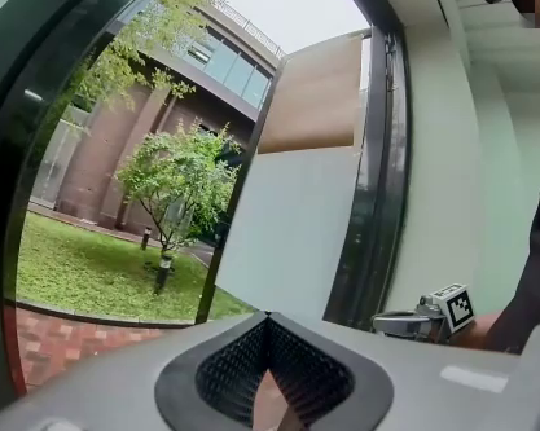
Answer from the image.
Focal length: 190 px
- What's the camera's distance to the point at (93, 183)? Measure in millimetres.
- 4754 millimetres.
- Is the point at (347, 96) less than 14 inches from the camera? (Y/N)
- N.
